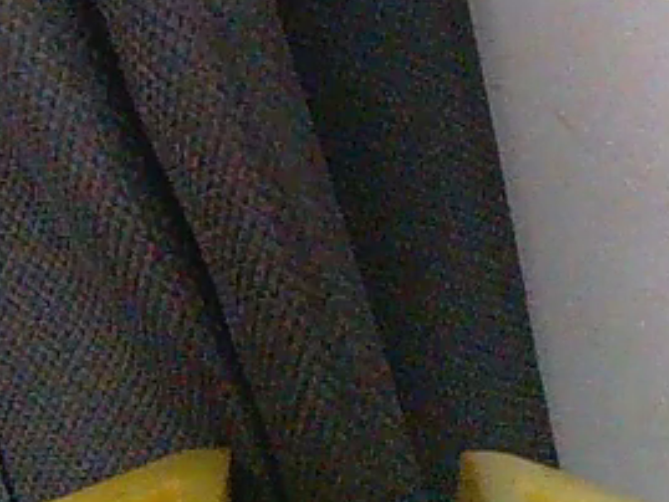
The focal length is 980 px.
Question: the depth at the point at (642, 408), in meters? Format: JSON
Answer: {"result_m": 0.124}

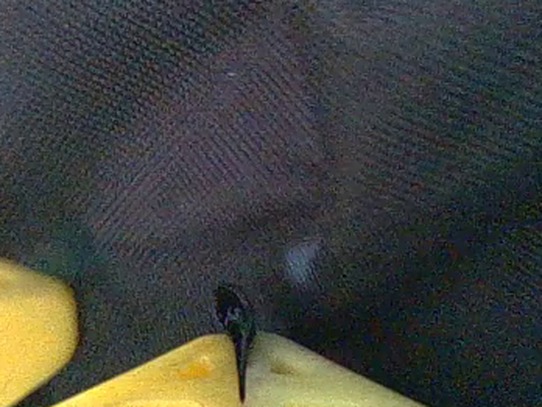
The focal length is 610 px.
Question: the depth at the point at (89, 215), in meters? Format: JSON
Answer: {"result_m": 0.100}

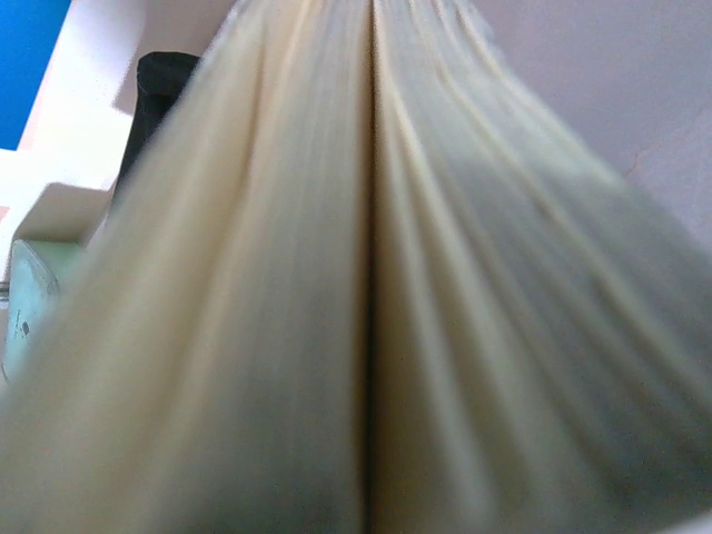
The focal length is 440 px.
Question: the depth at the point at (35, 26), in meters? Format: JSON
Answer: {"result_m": 0.448}

